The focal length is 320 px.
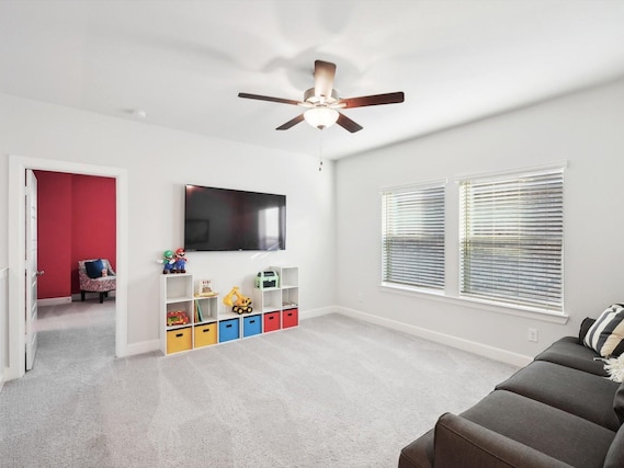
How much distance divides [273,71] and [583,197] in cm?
291

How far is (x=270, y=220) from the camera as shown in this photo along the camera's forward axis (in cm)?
471

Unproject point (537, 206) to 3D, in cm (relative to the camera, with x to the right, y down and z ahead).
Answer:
(223, -27, 312)

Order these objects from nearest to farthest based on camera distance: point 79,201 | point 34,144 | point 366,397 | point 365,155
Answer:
1. point 366,397
2. point 34,144
3. point 365,155
4. point 79,201

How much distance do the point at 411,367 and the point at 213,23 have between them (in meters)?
3.30

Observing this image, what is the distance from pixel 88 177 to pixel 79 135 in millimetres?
3889

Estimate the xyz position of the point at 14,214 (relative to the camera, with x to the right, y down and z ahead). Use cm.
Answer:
(-275, -18, 311)

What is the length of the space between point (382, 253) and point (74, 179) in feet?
20.5

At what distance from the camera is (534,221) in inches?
123

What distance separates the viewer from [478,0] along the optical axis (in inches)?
70.5

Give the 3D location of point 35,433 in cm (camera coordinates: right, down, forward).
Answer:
(-184, 133, 223)

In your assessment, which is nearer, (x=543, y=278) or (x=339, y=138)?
(x=543, y=278)

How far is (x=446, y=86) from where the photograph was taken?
109 inches

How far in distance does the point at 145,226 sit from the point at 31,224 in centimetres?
104

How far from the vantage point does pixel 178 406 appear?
255 centimetres

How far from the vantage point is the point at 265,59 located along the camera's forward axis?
2.42 metres

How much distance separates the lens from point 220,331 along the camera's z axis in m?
4.03

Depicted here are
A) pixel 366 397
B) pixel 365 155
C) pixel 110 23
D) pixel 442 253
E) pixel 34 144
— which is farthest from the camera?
pixel 365 155

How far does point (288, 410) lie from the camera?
2457 mm

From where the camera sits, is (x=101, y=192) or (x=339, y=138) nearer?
(x=339, y=138)

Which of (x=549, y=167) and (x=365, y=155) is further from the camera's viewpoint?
(x=365, y=155)

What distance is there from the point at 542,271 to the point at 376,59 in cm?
253

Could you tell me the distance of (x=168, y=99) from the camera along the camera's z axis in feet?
10.3
